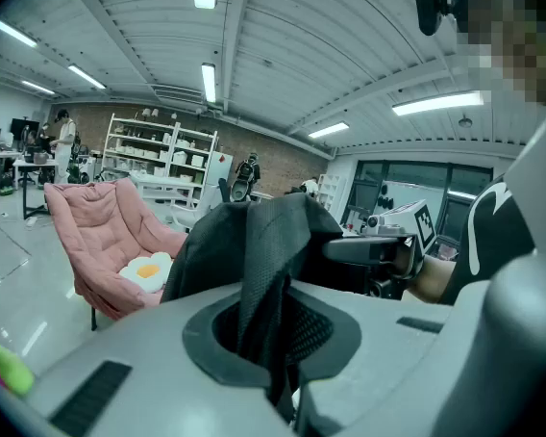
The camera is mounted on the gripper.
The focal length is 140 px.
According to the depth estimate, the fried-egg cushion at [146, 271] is 2.1 ft from the camera.
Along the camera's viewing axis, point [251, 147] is 13.3 ft out.
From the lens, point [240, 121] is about 11.5 ft away.
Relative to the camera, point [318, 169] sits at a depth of 16.6 ft.
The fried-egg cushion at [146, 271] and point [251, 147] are 13.8 ft apart.
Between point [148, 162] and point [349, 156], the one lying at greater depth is point [349, 156].
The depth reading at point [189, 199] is 6.4 ft.
